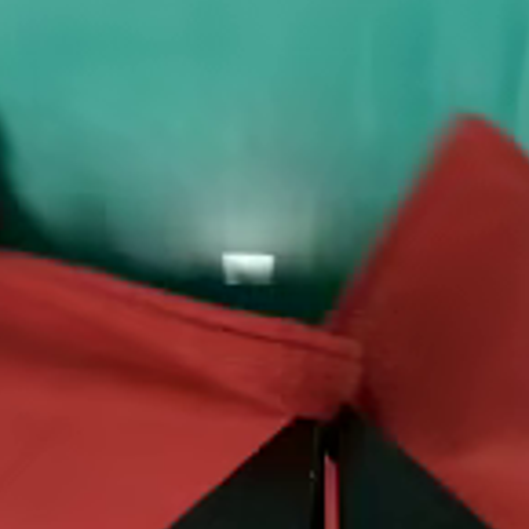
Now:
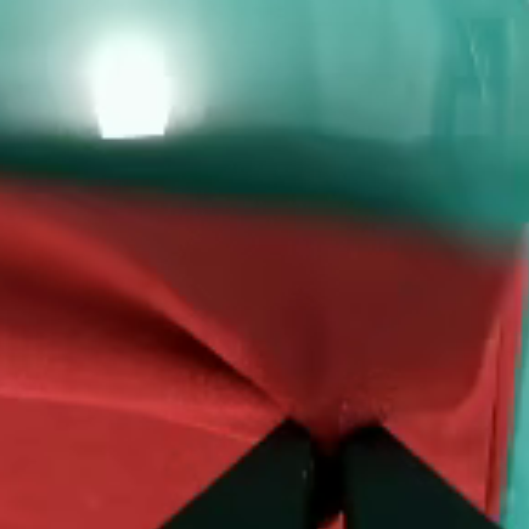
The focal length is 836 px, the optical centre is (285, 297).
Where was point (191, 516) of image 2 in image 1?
on the gripper
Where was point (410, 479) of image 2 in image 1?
on the gripper
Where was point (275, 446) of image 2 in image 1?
on the gripper
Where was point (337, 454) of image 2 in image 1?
on the gripper
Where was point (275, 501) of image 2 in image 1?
on the gripper
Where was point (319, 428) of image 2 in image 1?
on the gripper
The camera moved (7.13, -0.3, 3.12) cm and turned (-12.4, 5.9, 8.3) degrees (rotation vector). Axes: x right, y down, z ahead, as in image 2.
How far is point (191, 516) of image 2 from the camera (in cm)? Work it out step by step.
Match in image 1: it moves with the camera, so can't triangulate
Depth by eye ≈ 11.6 cm
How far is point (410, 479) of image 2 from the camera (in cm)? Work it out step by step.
Match in image 1: it moves with the camera, so can't triangulate
Depth by eye ≈ 12.8 cm
